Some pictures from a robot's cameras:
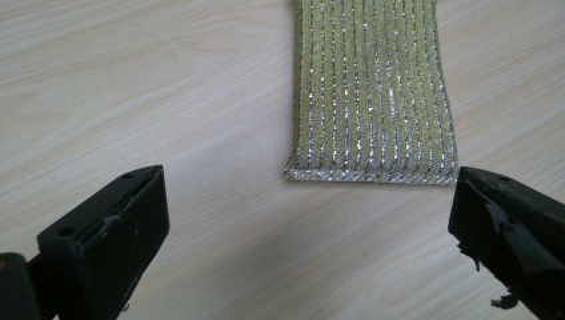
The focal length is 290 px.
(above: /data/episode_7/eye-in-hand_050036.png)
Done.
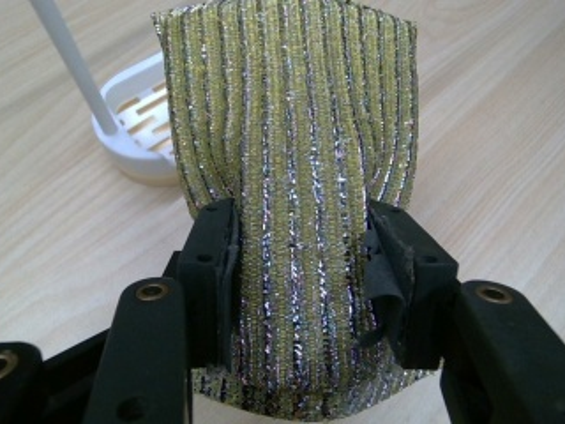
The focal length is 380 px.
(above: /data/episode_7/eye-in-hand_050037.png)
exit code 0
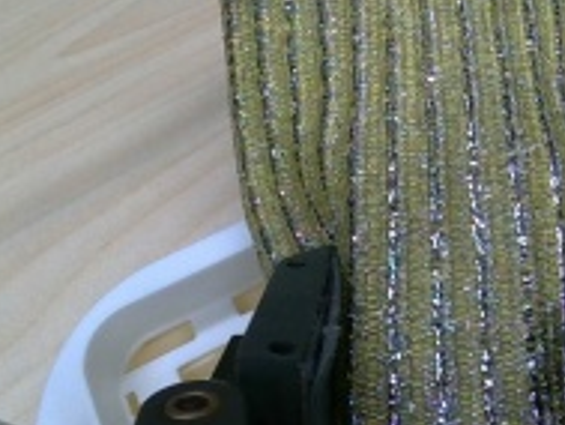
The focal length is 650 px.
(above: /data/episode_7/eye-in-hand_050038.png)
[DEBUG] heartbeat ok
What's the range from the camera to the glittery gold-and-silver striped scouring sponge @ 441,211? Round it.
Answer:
9 centimetres
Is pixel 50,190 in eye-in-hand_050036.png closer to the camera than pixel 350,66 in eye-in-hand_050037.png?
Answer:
No
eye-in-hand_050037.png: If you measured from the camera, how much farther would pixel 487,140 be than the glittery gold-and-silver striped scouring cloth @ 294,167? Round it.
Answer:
13 centimetres
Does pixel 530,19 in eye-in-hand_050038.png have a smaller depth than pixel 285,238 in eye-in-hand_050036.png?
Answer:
Yes
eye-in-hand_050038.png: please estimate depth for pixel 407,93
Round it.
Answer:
10 centimetres
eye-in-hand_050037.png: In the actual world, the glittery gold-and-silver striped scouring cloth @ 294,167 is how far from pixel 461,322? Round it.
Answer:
5 centimetres
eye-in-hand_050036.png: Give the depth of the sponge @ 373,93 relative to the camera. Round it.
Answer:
17 centimetres
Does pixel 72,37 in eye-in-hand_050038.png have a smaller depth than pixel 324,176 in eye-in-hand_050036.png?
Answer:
No
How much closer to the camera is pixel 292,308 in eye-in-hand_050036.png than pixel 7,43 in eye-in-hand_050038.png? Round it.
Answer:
7 centimetres
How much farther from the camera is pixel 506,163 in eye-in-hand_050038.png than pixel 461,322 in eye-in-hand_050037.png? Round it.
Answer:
2 centimetres
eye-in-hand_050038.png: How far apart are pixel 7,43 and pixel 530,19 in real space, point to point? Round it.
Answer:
17 centimetres
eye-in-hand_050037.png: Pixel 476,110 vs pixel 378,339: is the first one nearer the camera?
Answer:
No
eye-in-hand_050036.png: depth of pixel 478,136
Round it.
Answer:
17 centimetres
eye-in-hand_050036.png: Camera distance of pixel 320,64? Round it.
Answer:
18 centimetres
